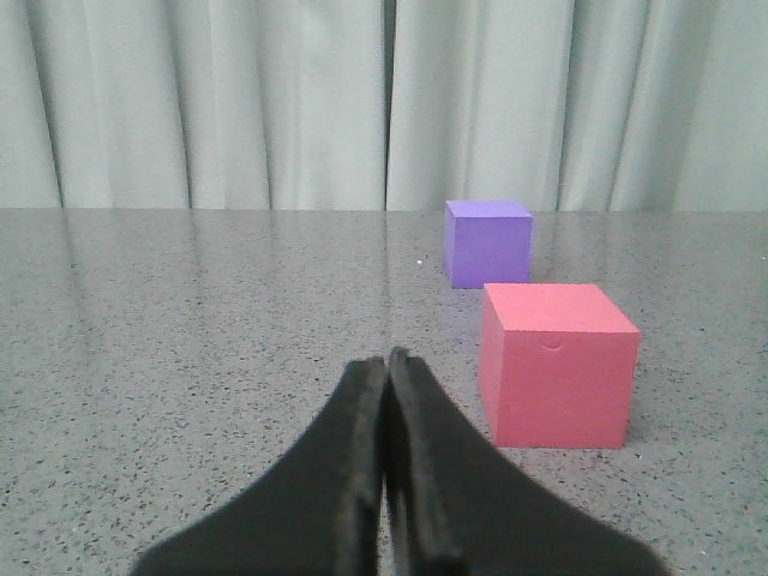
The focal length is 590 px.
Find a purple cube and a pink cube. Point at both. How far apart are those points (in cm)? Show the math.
Purple cube: at (486, 246), depth ≈ 46.0 cm
Pink cube: at (558, 345), depth ≈ 25.9 cm
Difference in the image plane ≈ 4.8 cm
Depth difference = 46.0 - 25.9 = 20.1 cm
Straight-line distance = √(difference in the image plane² + depth difference²) = √(4.8² + 20.1²) = 20.7 cm
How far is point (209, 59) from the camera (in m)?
0.678
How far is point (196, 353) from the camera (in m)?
0.363
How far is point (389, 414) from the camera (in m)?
0.109
